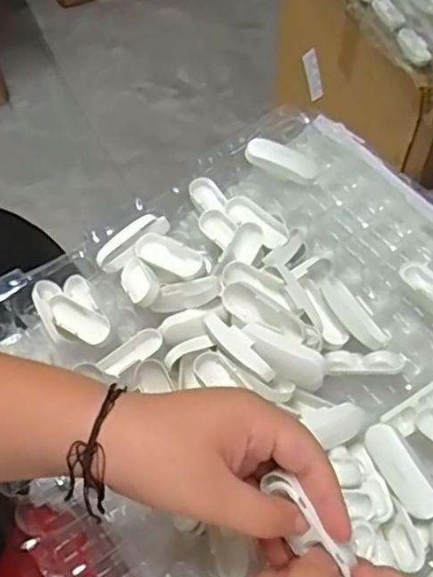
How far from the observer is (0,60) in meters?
1.709

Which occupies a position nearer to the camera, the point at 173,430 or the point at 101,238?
the point at 173,430

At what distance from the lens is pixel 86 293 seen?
490 mm

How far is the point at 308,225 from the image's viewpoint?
0.533 m

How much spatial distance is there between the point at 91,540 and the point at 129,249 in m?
0.233

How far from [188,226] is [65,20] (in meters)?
1.510

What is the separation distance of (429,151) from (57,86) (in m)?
1.102

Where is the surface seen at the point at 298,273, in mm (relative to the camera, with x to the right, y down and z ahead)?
(64, -11, 491)

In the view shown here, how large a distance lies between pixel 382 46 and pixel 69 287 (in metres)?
0.570

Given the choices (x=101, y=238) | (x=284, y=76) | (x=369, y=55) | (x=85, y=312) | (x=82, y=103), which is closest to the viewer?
(x=85, y=312)

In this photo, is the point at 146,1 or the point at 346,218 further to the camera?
the point at 146,1

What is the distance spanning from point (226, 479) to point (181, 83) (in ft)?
4.818

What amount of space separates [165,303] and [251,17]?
1.520 meters

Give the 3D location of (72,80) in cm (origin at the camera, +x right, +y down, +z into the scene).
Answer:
(-38.1, -54.6, 166.5)

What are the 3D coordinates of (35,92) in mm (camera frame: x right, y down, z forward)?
(-470, -507, 1635)

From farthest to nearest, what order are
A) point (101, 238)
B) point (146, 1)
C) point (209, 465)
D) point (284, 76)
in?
point (146, 1)
point (284, 76)
point (101, 238)
point (209, 465)

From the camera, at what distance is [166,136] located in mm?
1493

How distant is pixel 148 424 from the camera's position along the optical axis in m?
0.293

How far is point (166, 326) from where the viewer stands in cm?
45.9

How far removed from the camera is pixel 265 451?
0.303m

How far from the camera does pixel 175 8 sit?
1749 mm

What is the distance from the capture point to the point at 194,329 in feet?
1.491

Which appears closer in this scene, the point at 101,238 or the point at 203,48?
the point at 101,238
